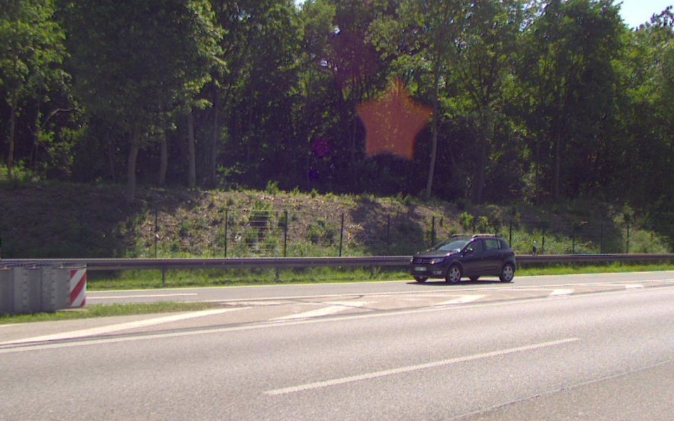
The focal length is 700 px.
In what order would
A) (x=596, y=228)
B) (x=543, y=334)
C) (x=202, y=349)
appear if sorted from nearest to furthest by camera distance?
1. (x=202, y=349)
2. (x=543, y=334)
3. (x=596, y=228)

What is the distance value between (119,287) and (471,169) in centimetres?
3735

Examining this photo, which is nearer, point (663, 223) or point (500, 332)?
point (500, 332)

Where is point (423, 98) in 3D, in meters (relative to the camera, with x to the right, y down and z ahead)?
(6.85, -8.65, 57.57)

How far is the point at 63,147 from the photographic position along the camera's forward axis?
123 ft

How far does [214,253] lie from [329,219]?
7113mm

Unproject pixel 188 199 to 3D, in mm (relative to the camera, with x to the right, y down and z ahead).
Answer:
(-6442, -465, 29991)

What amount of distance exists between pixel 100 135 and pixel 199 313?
27.2 meters

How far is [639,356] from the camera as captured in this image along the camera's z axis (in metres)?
8.96

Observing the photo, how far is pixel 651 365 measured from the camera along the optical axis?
28.0 ft

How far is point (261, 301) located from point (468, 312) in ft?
15.0

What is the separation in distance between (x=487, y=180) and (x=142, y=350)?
177 feet

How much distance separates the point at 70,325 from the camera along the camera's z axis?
11060 millimetres

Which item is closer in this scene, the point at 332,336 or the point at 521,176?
the point at 332,336

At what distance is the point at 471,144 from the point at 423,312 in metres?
40.0

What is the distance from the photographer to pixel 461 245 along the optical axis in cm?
2508

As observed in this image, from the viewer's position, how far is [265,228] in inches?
1150

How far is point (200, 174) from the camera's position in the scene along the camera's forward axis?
38646 millimetres

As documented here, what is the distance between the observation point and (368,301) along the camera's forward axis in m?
16.1

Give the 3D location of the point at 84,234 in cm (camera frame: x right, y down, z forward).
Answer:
(-929, 84, 2510)

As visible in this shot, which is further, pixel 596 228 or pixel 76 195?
pixel 596 228

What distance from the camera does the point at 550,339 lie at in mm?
10396

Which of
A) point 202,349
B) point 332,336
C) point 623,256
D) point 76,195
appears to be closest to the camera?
point 202,349
